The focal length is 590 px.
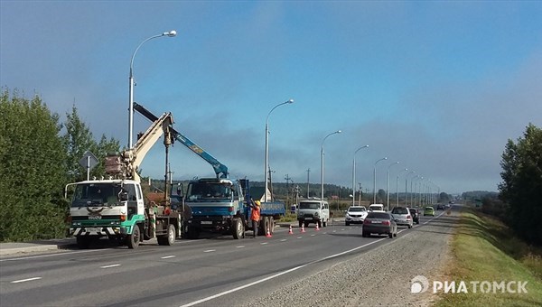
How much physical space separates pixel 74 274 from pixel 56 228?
53.2ft

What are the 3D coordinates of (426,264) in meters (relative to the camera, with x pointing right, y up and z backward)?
(5.18, -3.68, -19.64)

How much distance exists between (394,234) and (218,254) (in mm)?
18854

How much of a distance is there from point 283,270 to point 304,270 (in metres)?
0.65

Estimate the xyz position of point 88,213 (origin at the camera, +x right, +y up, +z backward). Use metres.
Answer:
(-6.91, -2.28, -22.44)

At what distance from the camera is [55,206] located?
30.2 meters

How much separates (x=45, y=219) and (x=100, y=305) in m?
20.1

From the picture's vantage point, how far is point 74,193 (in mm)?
23016

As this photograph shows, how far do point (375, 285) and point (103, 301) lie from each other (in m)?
6.24

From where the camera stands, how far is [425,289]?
13.4 m

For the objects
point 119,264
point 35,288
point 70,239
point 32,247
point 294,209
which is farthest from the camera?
point 294,209

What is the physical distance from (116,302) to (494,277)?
1079cm

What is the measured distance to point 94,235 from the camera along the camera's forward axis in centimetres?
2244

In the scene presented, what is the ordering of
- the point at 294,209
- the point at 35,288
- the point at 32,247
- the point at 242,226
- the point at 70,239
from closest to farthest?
the point at 35,288, the point at 32,247, the point at 70,239, the point at 242,226, the point at 294,209

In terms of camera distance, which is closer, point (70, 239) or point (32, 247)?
point (32, 247)

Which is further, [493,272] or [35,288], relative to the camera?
[493,272]

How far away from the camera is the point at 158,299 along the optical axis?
11.4 m

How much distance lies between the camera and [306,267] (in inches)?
721

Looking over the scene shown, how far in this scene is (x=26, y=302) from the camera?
10672 millimetres

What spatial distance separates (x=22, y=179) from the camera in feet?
92.1

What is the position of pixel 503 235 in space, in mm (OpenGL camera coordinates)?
(27302, -9595, -69375)

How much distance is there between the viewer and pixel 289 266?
1856 cm

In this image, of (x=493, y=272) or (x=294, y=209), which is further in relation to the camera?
(x=294, y=209)
